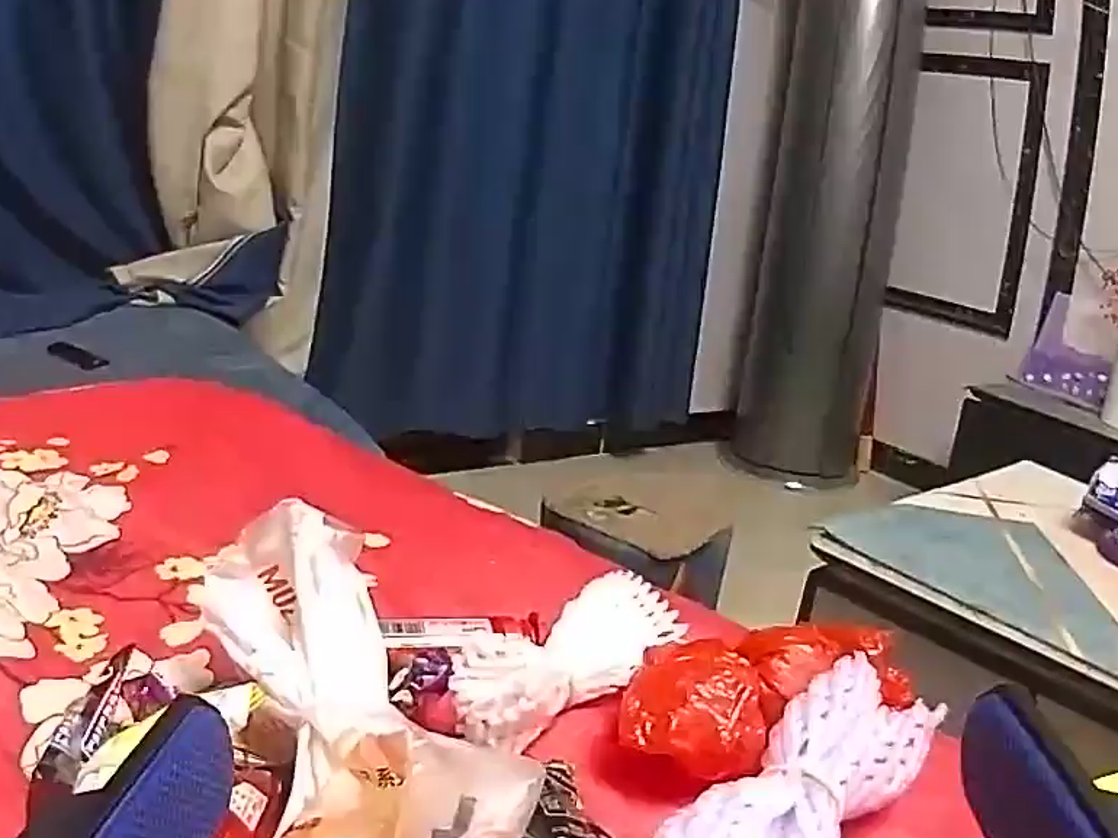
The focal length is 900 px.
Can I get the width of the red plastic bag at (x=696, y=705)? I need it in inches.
2.1 inches
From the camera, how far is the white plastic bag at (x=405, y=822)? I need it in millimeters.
209 millimeters
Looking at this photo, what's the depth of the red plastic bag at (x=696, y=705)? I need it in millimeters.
302 millimeters
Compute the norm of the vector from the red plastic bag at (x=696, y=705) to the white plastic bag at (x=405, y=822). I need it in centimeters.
12.6 centimeters
